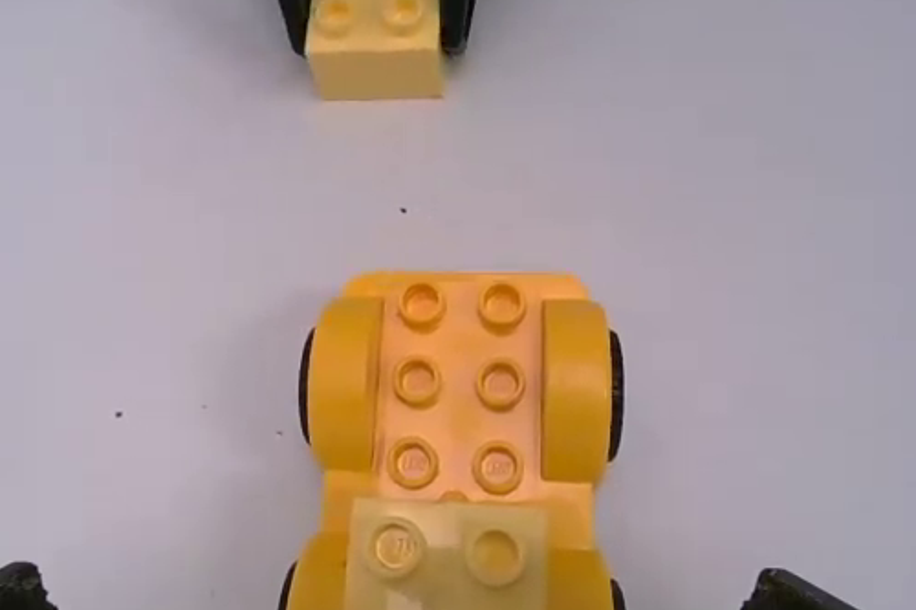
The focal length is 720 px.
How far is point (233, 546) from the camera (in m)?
0.16
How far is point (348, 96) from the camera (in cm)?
18.7
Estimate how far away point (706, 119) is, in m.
0.17
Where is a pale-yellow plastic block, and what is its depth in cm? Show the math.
Location: (372, 30)
Opposite edges: (311, 16), (439, 12)
Apparent span = sqrt((439 - 311)^2 + (16 - 12)^2) = 128 px
Real span ≈ 3.1 cm
Depth = focal length * real span / apparent span = 720 * 3.1 / 128 = 17.4 cm
